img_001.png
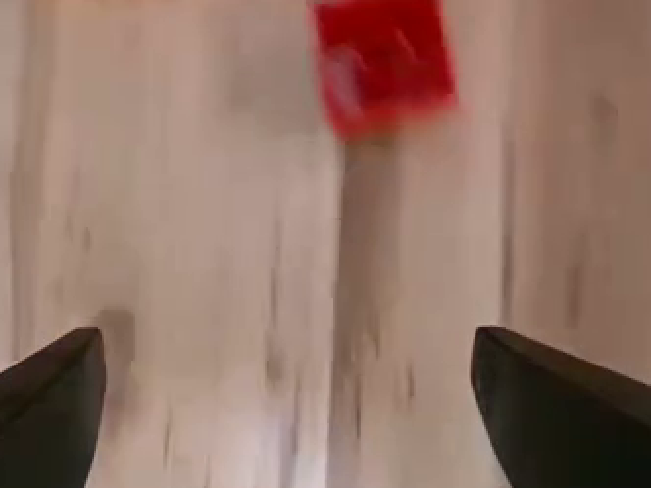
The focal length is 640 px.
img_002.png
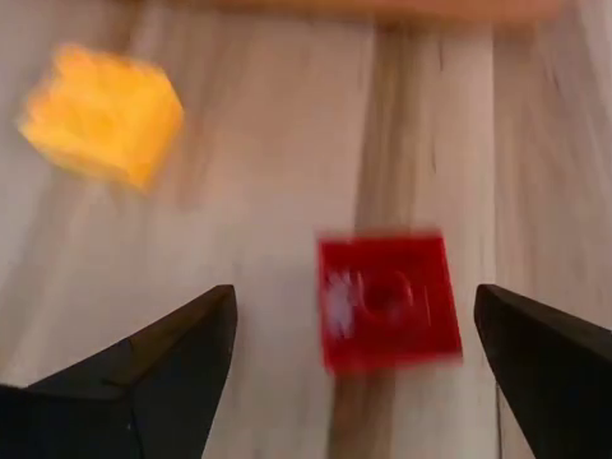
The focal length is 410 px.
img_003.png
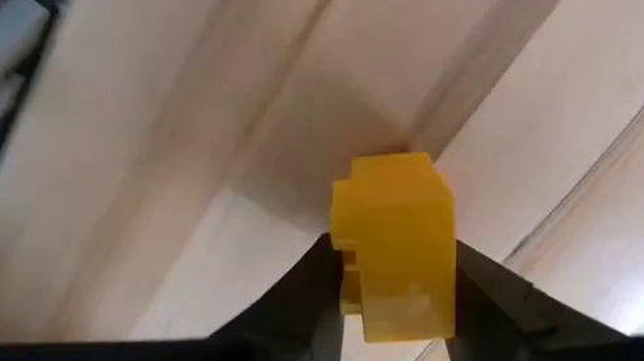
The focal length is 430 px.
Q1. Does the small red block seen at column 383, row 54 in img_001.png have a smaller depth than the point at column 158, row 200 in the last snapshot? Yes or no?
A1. No.

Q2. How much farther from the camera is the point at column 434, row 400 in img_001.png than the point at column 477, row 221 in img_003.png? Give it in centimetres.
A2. 6.4 centimeters.

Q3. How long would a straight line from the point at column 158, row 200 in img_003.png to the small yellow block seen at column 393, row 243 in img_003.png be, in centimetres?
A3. Around 6.7 centimeters.

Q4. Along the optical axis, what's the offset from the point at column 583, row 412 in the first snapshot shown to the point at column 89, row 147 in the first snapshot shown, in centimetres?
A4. Around 10.0 centimeters.

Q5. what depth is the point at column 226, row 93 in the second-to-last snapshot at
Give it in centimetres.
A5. Around 14.8 centimeters.

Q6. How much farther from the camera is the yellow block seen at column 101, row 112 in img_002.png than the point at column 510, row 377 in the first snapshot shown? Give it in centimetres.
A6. 2.3 centimeters.

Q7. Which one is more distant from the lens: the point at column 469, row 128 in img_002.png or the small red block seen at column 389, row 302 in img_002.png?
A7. The point at column 469, row 128 in img_002.png.

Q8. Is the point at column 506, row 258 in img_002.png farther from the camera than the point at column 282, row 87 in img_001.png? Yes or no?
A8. No.

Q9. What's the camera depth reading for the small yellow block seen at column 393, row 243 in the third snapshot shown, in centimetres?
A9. Around 8.2 centimeters.

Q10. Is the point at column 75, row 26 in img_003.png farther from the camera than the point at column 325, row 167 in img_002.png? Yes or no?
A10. No.

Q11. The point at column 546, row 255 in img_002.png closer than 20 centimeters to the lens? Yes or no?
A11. Yes.

